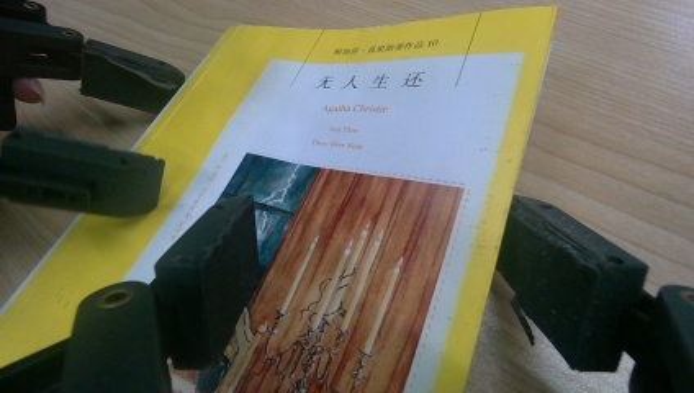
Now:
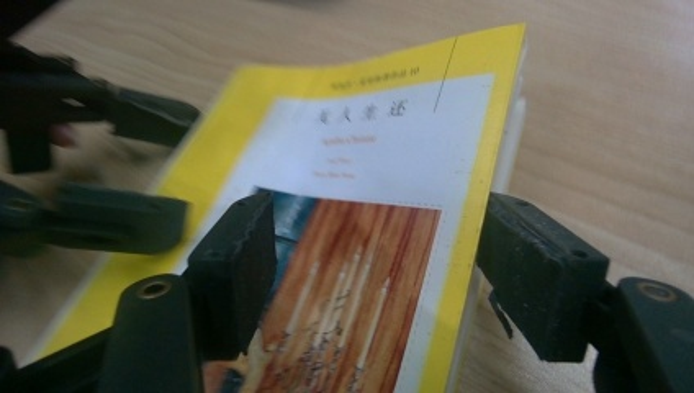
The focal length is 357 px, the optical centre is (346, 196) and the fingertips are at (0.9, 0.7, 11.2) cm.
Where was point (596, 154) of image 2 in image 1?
[615, 134]
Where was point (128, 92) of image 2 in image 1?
[99, 44]
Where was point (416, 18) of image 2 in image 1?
out of view
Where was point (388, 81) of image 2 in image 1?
[402, 51]
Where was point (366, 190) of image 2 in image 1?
[376, 162]
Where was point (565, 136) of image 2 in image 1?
[582, 114]
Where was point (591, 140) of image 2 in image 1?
[610, 118]
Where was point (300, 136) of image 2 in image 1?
[298, 101]
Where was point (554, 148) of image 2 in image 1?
[570, 125]
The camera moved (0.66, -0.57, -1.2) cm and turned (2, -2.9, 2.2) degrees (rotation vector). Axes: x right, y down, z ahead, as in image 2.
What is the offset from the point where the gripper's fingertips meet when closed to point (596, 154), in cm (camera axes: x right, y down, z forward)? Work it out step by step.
In image 1: (615, 134)
Lens distortion: small
Corrected for the turn = (615, 134) rotated by (-2, 2.9, -2.2) degrees = (640, 134)
Shift in x = 640 - 596 = 44 px
Pixels from centre = 640 - 346 = 294 px
Depth = (focal length * move right - pixels from centre * move ahead) / shift = (357 * 0.66 - 294 * (-1.2)) / 44 = (235.62 - (-352.8)) / 44 = 588.42 / 44 = 13.4 cm
Right of the camera = (x - centre x) * depth / focal length = (596 - 346) * 13.4 / 357 = 9.4 cm
Down from the camera = (y - centre y) * depth / focal length = (154 - 196) * 13.4 / 357 = -1.6 cm
From the fingertips = (right, down, depth) - fingertips = (9.4, -1.6, 13.4) - (0.9, 0.7, 11.2) = (8.5, -2.3, 2.2) cm
Is that point where the fingertips would close? no
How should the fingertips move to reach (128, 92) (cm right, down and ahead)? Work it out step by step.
In image 1: (99, 44)
Lens distortion: small
Corrected for the turn = (99, 44) rotated by (-2, 2.9, -2.2) degrees = (123, 72)
Shift in y = 72 - 92 = -20 px
Pixels from centre = 72 - 196 = -124 px
Depth = (focal length * move down - pixels from centre * move ahead) / shift = (357 * (-0.57) - (-124) * (-1.2)) / (-20) = (-203.49 - 148.8) / (-20) = -352.29 / (-20) = 17.6 cm
Right of the camera ~ -10.9 cm
Down from the camera ~ -5.2 cm
From the fingertips = (right, down, depth) - fingertips = (-10.9, -5.2, 17.6) - (0.9, 0.7, 11.2) = (-11.8, -5.9, 6.4) cm
Is that point where the fingertips would close? no
